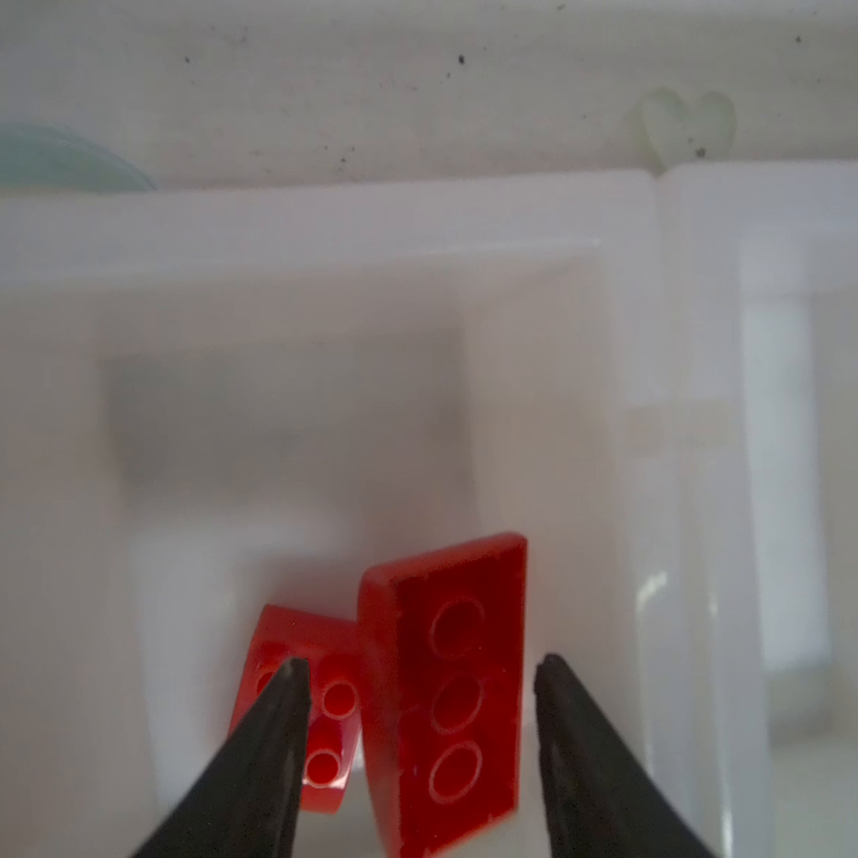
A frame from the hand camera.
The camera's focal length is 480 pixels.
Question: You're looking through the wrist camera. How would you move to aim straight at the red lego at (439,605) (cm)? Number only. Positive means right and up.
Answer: [0.2, 2.0]

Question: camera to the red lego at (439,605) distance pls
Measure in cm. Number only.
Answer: 8.7

